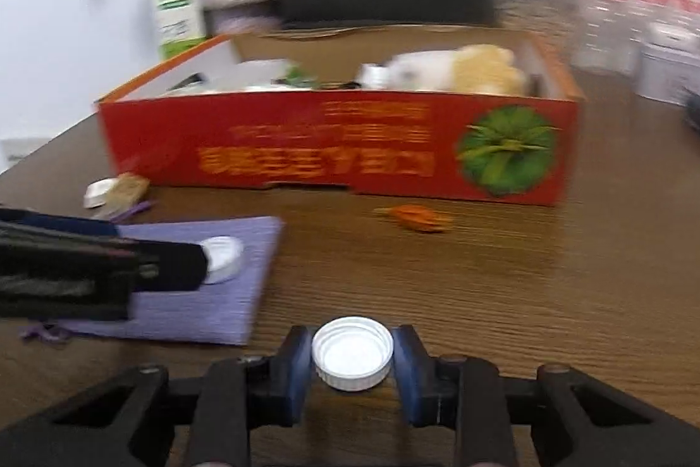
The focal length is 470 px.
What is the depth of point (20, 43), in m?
0.839
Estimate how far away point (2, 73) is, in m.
0.901
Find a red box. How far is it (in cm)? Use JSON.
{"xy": [339, 143], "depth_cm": 27.8}
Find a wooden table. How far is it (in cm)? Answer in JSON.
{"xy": [604, 307], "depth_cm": 19.9}
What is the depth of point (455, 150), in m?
0.265
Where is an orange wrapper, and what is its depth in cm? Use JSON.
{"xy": [418, 217], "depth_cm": 25.8}
